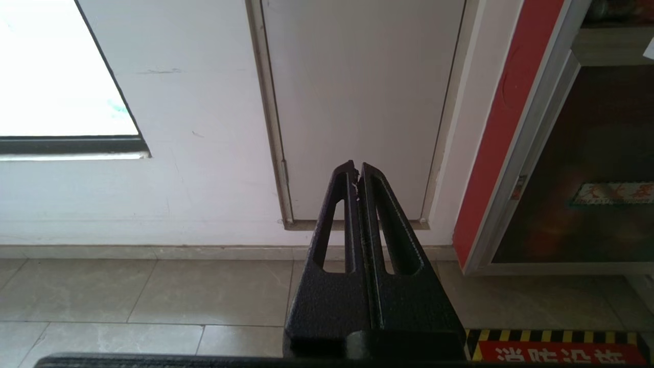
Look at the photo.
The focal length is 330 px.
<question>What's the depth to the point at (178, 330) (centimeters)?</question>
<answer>117.6 cm.</answer>
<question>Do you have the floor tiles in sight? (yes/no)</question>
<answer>Yes.</answer>
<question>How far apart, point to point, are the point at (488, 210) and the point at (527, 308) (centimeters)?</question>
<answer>50.7 cm.</answer>
